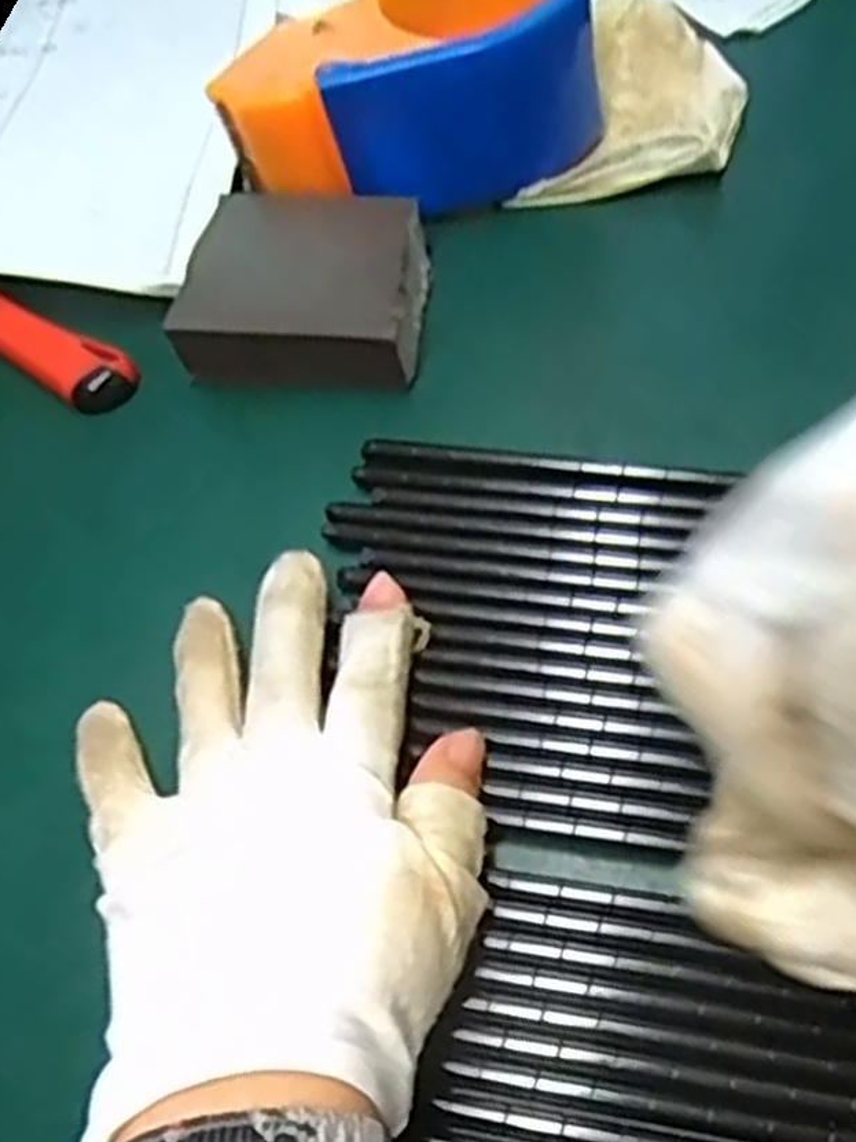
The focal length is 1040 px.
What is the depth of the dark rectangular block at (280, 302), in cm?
36.3
